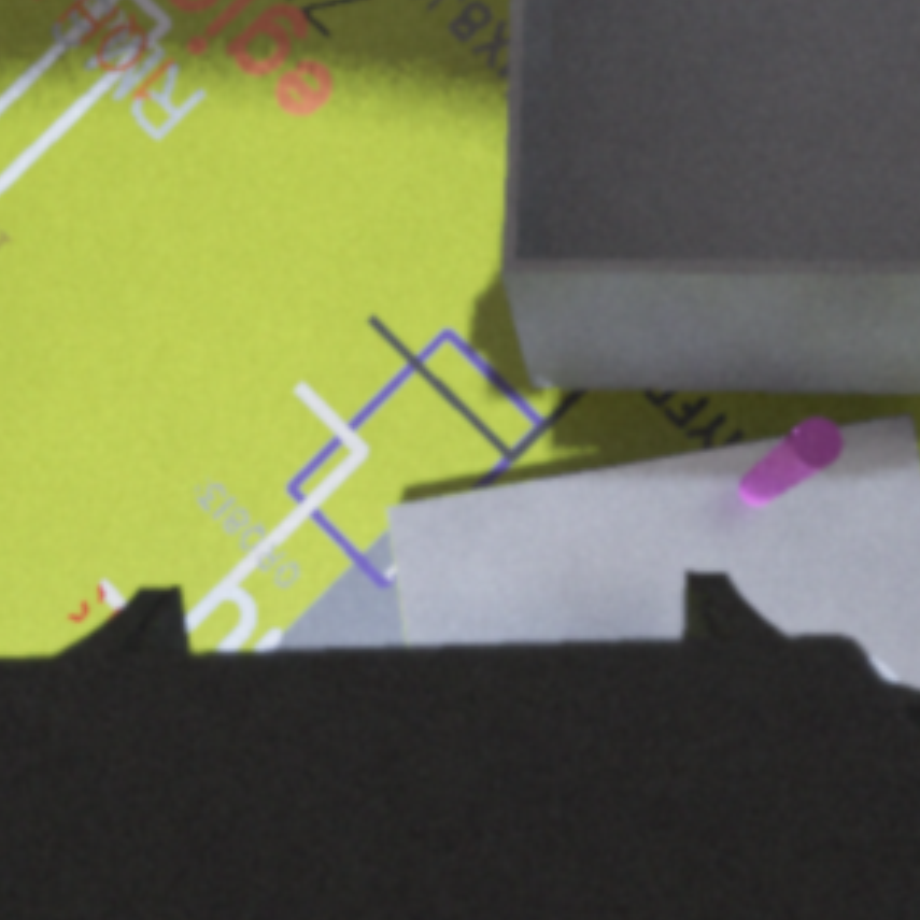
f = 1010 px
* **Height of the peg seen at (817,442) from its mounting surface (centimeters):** 5.9
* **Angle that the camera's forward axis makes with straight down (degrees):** 11
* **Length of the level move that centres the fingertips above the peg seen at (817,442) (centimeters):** 6.1
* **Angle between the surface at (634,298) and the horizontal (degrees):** 90
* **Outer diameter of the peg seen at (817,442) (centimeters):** 0.8
